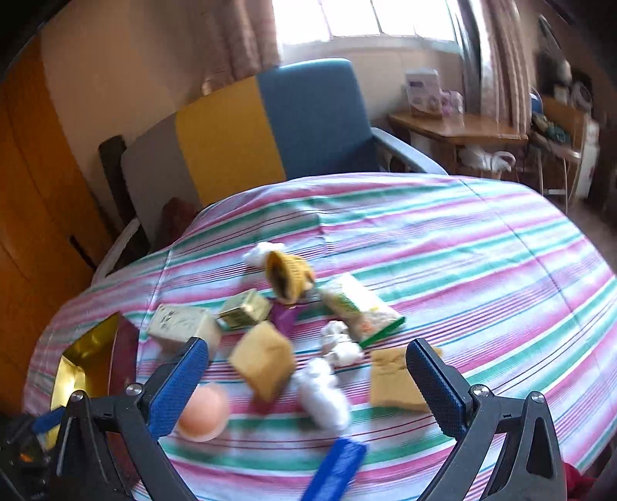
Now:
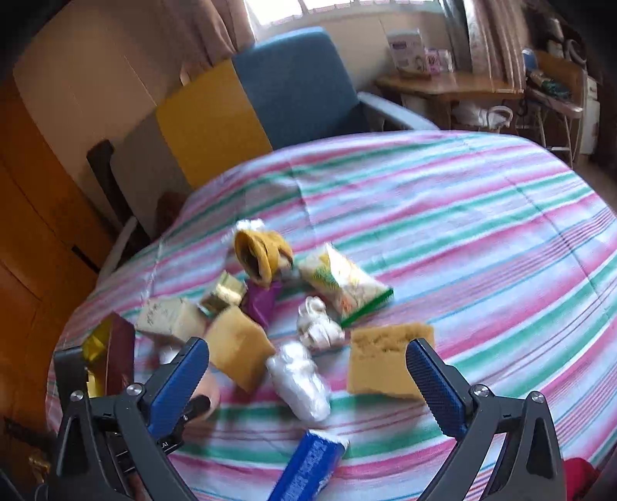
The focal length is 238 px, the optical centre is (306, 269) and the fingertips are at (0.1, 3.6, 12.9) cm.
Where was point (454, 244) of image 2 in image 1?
[459, 281]
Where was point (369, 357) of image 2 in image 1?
[388, 374]
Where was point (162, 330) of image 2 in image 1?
[178, 337]
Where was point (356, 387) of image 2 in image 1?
[377, 400]
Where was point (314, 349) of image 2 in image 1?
[336, 366]
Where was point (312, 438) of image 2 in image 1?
[343, 443]
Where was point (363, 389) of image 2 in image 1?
[383, 401]
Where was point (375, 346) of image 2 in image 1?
[393, 365]
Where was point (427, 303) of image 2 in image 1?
[434, 331]
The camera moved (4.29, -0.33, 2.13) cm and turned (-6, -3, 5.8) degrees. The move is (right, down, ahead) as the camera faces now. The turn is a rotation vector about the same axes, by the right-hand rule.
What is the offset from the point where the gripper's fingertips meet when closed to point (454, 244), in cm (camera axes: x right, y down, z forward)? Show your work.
In image 1: (459, 281)
Lens distortion: too large to triangulate
Estimated depth ≈ 23.2 cm
Right of the camera ≈ 16.9 cm
Down from the camera ≈ -2.9 cm
Offset = (right, down, depth) − fingertips = (16.9, -2.9, 23.2) − (0.1, 3.6, 12.9) = (16.8, -6.5, 10.3) cm
If I closed now, would that point be between the fingertips? no
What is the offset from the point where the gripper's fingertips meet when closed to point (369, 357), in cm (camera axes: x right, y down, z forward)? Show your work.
In image 1: (388, 374)
Lens distortion: too large to triangulate
Estimated depth ≈ 17.1 cm
Right of the camera ≈ 4.9 cm
Down from the camera ≈ 6.8 cm
Offset = (right, down, depth) − fingertips = (4.9, 6.8, 17.1) − (0.1, 3.6, 12.9) = (4.8, 3.2, 4.2) cm
If I closed now, would that point be between the fingertips? no
